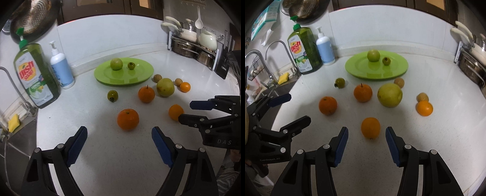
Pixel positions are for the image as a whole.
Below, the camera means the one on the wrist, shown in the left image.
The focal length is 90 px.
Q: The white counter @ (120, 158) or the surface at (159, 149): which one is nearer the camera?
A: the surface at (159, 149)
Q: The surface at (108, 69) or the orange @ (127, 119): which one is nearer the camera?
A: the orange @ (127, 119)
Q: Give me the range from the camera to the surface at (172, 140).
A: 15.0 cm
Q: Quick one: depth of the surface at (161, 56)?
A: 47.0 cm
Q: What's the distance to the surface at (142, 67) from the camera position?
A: 34.2 cm
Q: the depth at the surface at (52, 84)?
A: 24.6 cm
